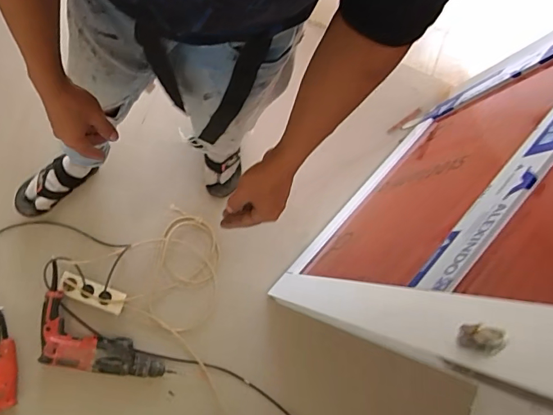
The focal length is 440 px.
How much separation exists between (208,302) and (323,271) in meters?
0.354

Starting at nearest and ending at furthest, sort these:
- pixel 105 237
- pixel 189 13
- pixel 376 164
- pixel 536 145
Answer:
pixel 189 13, pixel 536 145, pixel 105 237, pixel 376 164

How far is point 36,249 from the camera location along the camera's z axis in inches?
49.02

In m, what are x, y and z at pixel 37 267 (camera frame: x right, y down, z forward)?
(-0.726, 0.184, 1.237)

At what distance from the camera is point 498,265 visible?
1.936ft

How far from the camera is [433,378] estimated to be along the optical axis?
1221 mm

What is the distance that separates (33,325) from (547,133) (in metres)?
1.258

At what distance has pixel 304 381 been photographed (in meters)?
1.287

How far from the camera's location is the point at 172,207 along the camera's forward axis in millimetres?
1271

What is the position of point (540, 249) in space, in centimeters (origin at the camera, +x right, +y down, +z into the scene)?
(28.1, 4.2, 55.9)

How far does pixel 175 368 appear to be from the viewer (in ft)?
3.996

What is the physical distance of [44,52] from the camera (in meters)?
0.475

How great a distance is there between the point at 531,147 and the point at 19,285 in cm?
125.5

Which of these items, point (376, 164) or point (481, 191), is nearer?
point (481, 191)

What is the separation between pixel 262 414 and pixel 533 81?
3.431ft

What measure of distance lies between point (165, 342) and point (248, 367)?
243 millimetres

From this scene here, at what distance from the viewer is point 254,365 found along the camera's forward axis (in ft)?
4.206

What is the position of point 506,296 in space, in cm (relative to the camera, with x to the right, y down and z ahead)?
(24.0, 9.3, 54.8)

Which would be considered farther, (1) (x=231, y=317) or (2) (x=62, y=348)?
(1) (x=231, y=317)

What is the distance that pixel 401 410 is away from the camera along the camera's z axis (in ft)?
4.118

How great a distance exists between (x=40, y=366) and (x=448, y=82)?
1508 mm

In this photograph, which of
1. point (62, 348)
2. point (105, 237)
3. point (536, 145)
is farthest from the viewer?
point (105, 237)
